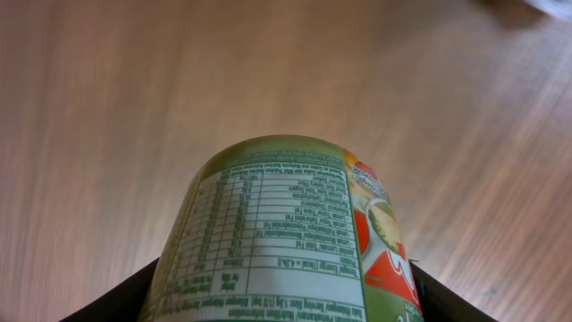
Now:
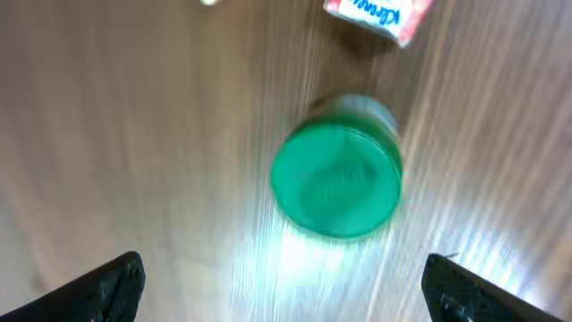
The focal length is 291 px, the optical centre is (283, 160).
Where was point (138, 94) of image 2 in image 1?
[212, 19]
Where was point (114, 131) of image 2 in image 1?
[159, 61]
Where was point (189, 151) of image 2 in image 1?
[258, 99]
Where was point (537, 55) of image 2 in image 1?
out of view
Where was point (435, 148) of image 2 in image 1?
[545, 132]
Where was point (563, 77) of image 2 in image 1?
out of view
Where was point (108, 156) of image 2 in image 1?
[136, 92]
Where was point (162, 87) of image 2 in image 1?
[249, 16]
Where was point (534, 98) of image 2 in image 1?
out of view
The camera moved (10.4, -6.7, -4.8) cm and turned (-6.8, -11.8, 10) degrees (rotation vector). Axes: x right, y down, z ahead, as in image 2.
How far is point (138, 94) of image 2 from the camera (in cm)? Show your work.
Match in image 1: (212, 19)
Lens distortion: small
Corrected for the turn = (212, 19) rotated by (6.8, 11.8, -10) degrees = (244, -10)
Parallax in x = 244 - 138 = 106 px
Pixels from centre = 244 - 283 = -39 px
Depth = (focal length * move right - pixels from centre * move ahead) / parallax = (291 * 10.4 - (-39) * (-4.8)) / 106 = (3026.4 - 187.2) / 106 = 2839.2 / 106 = 26.8 cm
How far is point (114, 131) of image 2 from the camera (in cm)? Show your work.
Match in image 1: (159, 61)
Lens distortion: small
Corrected for the turn = (159, 61) rotated by (6.8, 11.8, -10) degrees = (204, 47)
Parallax in x = 204 - 114 = 90 px
Pixels from centre = 204 - 283 = -79 px
Depth = (focal length * move right - pixels from centre * move ahead) / parallax = (291 * 10.4 - (-79) * (-4.8)) / 90 = (3026.4 - 379.2) / 90 = 2647.2 / 90 = 29.4 cm
